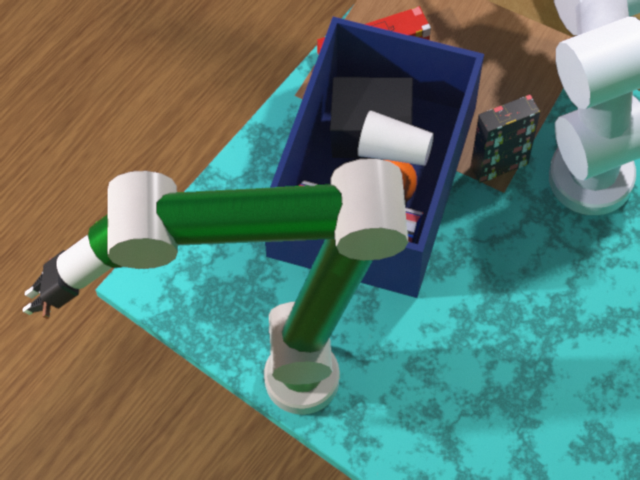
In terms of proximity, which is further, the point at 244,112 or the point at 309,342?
the point at 244,112

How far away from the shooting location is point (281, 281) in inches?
99.45

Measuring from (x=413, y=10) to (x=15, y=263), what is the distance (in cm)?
119.4

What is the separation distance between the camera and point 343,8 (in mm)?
3732

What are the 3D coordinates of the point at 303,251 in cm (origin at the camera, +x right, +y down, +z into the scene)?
(-2.7, 1.9, 248.3)

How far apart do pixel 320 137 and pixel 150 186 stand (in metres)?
0.709

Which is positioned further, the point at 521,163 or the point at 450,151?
the point at 521,163

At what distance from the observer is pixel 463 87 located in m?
2.607

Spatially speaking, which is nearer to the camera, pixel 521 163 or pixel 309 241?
pixel 309 241

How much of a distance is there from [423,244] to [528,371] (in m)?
0.281

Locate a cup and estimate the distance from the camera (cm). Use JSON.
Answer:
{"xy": [394, 140], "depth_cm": 243.5}

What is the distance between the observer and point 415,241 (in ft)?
8.319

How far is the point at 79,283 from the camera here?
2057 mm

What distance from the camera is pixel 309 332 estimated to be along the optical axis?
219.7 cm

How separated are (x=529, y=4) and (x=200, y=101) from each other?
0.871 m

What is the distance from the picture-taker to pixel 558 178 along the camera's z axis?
2569 millimetres

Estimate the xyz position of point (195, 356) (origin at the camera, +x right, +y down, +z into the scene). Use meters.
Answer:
(-0.200, 0.187, 2.467)

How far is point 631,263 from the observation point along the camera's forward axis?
2535 mm
